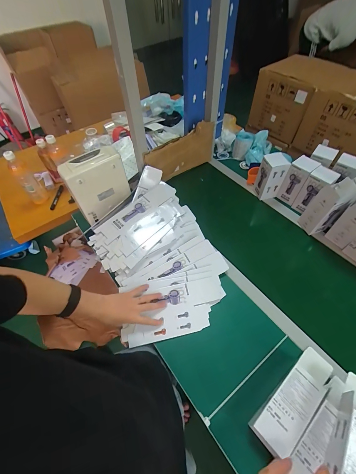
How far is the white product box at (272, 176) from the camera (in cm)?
84.3
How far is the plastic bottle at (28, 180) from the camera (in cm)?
82.3
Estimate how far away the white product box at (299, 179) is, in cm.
82.0
